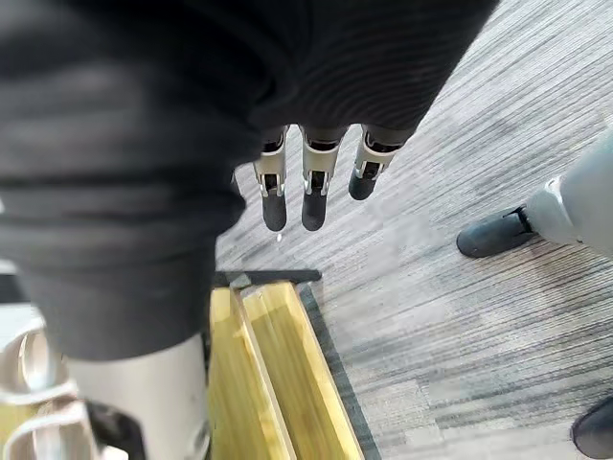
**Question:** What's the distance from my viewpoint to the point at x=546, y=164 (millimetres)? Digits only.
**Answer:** 474

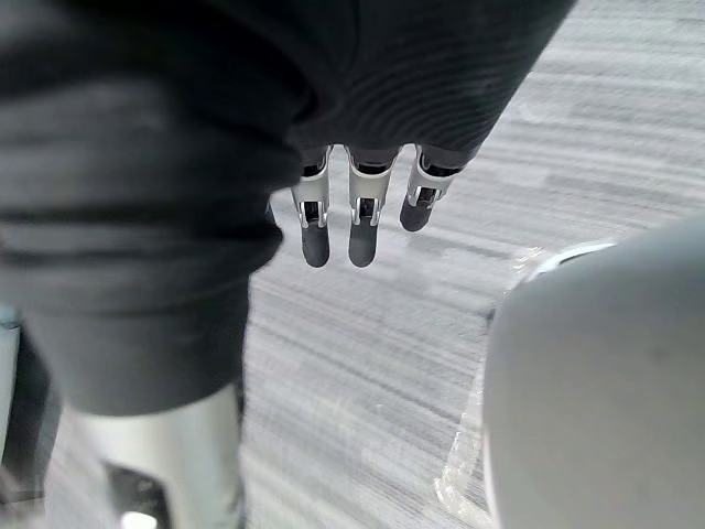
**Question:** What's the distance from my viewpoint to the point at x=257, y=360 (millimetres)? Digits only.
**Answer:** 664

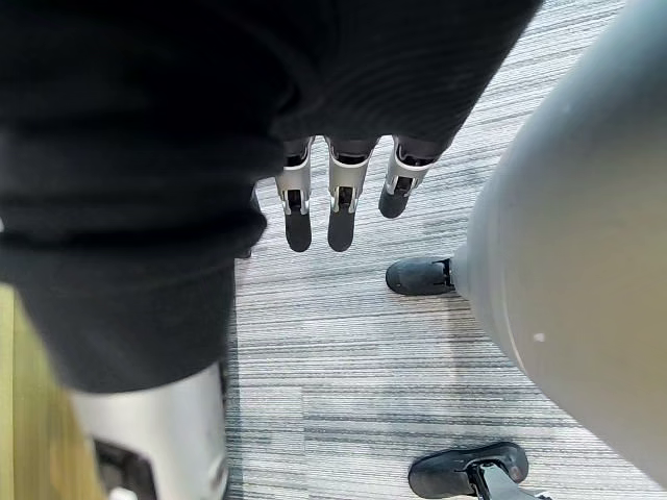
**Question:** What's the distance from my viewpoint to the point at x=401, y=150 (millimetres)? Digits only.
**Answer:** 117

